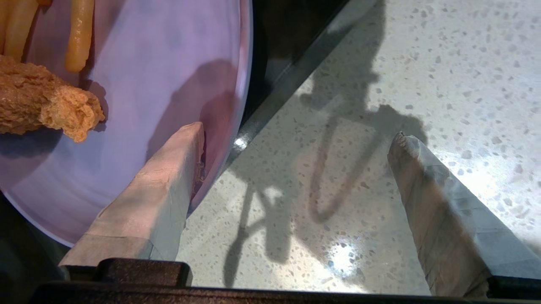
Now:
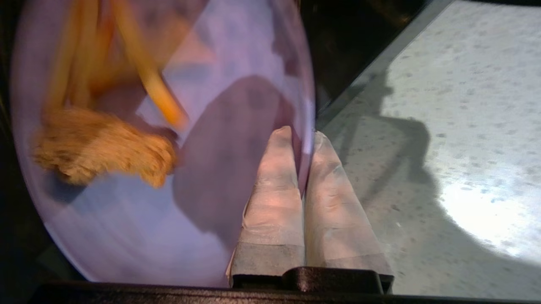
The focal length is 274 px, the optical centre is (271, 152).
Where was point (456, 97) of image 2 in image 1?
[422, 64]
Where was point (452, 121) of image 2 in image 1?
[418, 90]
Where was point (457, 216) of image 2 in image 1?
hidden
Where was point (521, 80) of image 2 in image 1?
[487, 43]
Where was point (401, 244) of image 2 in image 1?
[370, 222]
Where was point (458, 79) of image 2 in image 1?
[424, 44]
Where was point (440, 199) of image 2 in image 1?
hidden
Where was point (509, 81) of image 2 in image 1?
[476, 45]
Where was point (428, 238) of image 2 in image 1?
[397, 215]
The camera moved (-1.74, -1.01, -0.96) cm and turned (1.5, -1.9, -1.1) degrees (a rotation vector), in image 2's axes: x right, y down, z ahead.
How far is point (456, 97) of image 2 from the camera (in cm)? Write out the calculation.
Same point in image 1: (422, 64)
Lens distortion: small
Corrected for the turn = (422, 64) rotated by (-1.5, 1.9, 1.1) degrees = (434, 73)
Parallax in y = 73 - 97 = -24 px
Pixels from centre = 73 - 152 = -79 px
Depth = (focal length · move down - pixels from centre · move ahead) / parallax = (274 · (-1.01) - (-79) · (-0.96)) / (-24) = (-276.74 - 75.84) / (-24) = -352.58 / (-24) = 14.7 cm
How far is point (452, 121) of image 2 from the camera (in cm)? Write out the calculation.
Same point in image 1: (418, 90)
Lens distortion: small
Corrected for the turn = (418, 90) rotated by (-1.5, 1.9, 1.1) degrees = (430, 99)
Parallax in x = 430 - 452 = -22 px
Pixels from centre = 430 - 271 = 159 px
Depth = (focal length · move right - pixels from centre · move ahead) / parallax = (274 · (-1.74) - 159 · (-0.96)) / (-22) = (-476.76 - (-152.64)) / (-22) = -324.12 / (-22) = 14.7 cm
